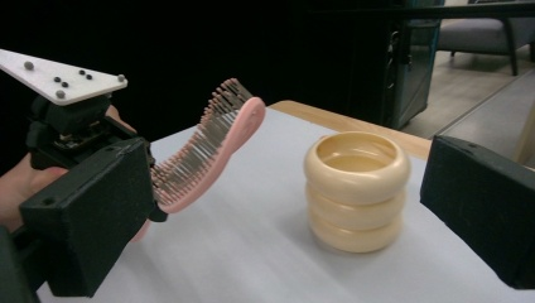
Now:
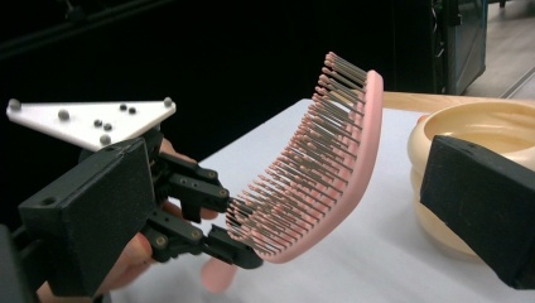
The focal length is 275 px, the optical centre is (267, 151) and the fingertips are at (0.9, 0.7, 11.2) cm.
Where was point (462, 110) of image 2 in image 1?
[352, 137]
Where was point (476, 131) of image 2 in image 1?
[358, 155]
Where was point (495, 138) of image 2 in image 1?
[369, 161]
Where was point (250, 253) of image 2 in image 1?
[156, 206]
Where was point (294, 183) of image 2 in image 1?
[187, 166]
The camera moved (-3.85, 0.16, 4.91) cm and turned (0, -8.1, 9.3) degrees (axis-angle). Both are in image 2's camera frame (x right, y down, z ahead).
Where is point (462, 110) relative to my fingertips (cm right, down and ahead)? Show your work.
In image 1: (352, 137)
Lens distortion: small
With the camera's turn undone = (352, 137) rotated by (0, 8.1, -9.3) degrees = (393, 119)
Disparity in x = 393 - 462 = -69 px
Pixels from centre = 393 - 267 = 126 px
Depth = (focal length × move right - pixels from centre × move ahead) / disparity = (275 × (-3.85) - 126 × 4.91) / (-69) = (-1058.75 - 618.66) / (-69) = -1677.41 / (-69) = 24.3 cm
Right of the camera ≈ 17.4 cm
Down from the camera ≈ -3.6 cm
Offset = (right, down, depth) - fingertips = (17.4, -3.6, 24.3) - (0.9, 0.7, 11.2) = (16.5, -4.3, 13.1) cm
If I closed now, would that point be between the fingertips? no
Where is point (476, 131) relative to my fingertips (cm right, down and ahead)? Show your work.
In image 1: (358, 155)
Lens distortion: small
With the camera's turn undone = (358, 155) rotated by (0, 8.1, -9.3) degrees = (403, 136)
Disparity in x = 403 - 476 = -73 px
Pixels from centre = 403 - 267 = 136 px
Depth = (focal length × move right - pixels from centre × move ahead) / disparity = (275 × (-3.85) - 136 × 4.91) / (-73) = (-1058.75 - 667.76) / (-73) = -1726.51 / (-73) = 23.7 cm
Right of the camera ≈ 18.2 cm
Down from the camera ≈ -1.7 cm
Offset = (right, down, depth) - fingertips = (18.2, -1.7, 23.7) - (0.9, 0.7, 11.2) = (17.3, -2.4, 12.5) cm
If I closed now, would that point be between the fingertips? no
